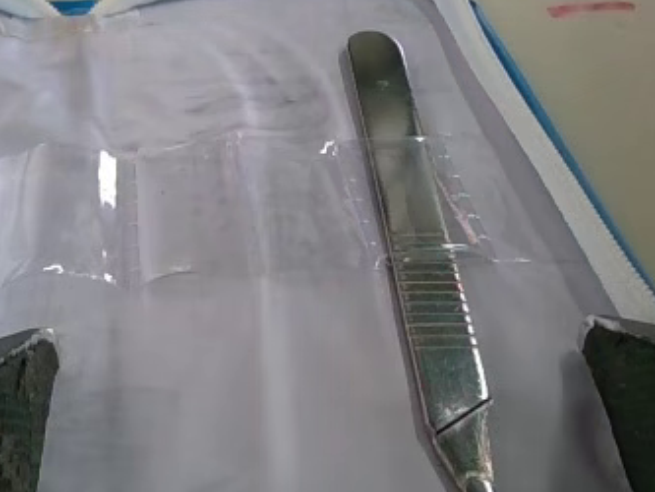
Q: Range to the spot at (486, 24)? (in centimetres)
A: 17.1 cm.
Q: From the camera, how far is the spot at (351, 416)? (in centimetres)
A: 9.5 cm.
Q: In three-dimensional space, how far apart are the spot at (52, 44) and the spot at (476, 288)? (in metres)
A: 0.095 m.
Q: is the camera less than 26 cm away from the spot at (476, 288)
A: Yes.
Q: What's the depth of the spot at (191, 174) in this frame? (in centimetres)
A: 12.3 cm.
